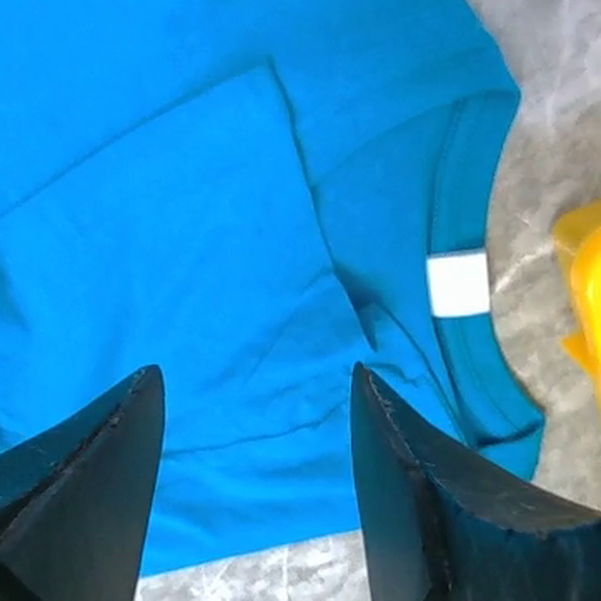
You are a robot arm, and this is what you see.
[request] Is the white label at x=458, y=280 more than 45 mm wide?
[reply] No.
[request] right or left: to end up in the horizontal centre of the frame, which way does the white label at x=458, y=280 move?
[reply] Left.
